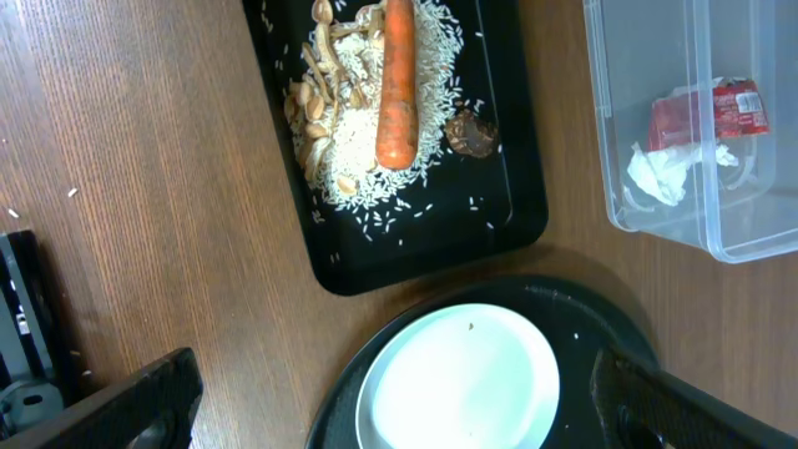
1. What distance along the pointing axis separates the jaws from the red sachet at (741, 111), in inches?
11.6 in from the fingertips.
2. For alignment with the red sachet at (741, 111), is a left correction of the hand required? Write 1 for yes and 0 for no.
0
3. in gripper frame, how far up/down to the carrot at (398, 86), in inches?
The TCP, moving up or down in the gripper's frame to center on the carrot at (398, 86), needs to go 1.4 in up.
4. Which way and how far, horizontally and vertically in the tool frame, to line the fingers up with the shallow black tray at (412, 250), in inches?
To line the gripper up with the shallow black tray at (412, 250) in its own frame, it should move 0.4 in to the right and 3.7 in down.
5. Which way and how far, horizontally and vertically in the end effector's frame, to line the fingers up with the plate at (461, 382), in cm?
To line the gripper up with the plate at (461, 382) in its own frame, it should move 5.6 cm to the right and 21.5 cm down.
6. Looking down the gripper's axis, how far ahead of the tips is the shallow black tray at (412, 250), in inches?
The shallow black tray at (412, 250) is 8.8 in ahead.
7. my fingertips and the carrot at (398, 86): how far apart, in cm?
Something like 22.3 cm.
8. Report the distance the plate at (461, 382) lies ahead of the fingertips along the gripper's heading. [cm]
19.5 cm.
